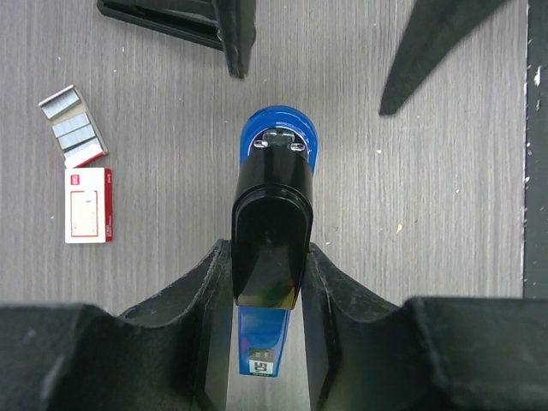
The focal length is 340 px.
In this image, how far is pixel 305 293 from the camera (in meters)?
0.088

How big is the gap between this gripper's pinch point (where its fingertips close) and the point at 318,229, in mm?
161

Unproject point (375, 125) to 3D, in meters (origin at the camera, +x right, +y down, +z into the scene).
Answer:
(0.091, -0.074, 0.303)

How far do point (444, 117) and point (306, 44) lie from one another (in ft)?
0.463

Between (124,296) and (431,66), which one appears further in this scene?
(124,296)

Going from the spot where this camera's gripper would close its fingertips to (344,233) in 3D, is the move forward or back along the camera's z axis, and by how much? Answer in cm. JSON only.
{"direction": "forward", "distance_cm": 15.4}

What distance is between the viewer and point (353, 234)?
0.303m

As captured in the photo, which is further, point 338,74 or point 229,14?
point 338,74

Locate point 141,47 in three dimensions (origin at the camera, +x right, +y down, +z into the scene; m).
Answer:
(-0.127, -0.152, 0.318)

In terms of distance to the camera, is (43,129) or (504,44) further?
(43,129)

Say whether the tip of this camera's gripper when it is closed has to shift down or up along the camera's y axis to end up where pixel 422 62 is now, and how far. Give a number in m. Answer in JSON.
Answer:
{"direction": "up", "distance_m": 0.067}

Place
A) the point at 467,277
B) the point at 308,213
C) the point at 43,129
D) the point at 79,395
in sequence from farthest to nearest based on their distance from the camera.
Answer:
the point at 43,129, the point at 467,277, the point at 308,213, the point at 79,395

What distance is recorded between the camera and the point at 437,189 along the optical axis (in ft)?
0.980

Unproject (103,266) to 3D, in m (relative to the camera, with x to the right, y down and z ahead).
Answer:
(-0.163, 0.056, 0.317)

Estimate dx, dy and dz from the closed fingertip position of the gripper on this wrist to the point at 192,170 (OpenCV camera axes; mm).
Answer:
(-73, -52, 164)

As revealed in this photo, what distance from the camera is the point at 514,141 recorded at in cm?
29.5

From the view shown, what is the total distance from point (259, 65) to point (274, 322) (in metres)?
0.246

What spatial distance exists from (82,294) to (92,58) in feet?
0.745

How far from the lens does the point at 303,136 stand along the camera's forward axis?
0.149 m

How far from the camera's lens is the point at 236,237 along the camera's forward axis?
0.114 meters

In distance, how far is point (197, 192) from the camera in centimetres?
31.2

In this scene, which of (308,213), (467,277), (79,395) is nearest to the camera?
(79,395)

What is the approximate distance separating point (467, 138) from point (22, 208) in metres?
0.422

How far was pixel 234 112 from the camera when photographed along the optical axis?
0.311 m

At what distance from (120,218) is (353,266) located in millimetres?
221

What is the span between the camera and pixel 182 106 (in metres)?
0.314
